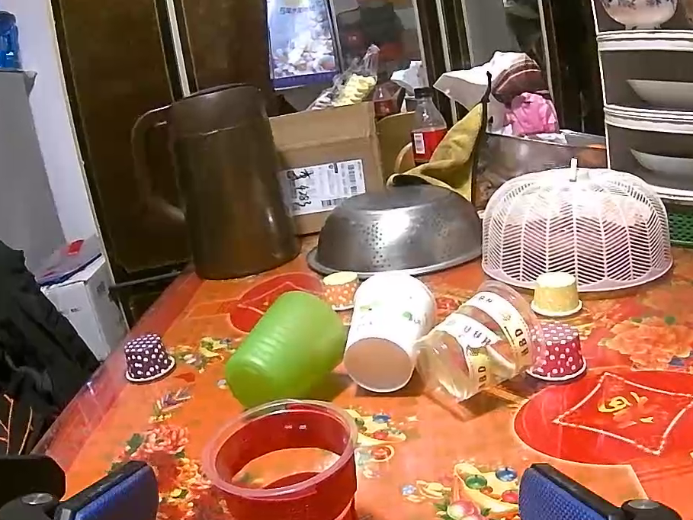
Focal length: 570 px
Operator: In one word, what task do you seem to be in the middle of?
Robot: Tidying
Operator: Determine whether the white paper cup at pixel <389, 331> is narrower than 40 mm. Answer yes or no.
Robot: no
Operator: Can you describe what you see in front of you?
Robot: A table with a bright orange-red floral covering holds several cups lying on their sides, an open red-tinted container and a few small patterned paper cups. Behind them are a large brown pitcher, an upturned metal colander, a cardboard box and a white mesh food cover. Dark cabinet doors and stacked shelves with dishes fill the background.
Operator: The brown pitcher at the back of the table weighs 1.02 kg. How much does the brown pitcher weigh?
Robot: 1.02 kg
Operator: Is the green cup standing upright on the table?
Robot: No, it is lying on its side.
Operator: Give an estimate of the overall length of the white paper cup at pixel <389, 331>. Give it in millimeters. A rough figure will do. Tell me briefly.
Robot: Around 95 mm, longest side.
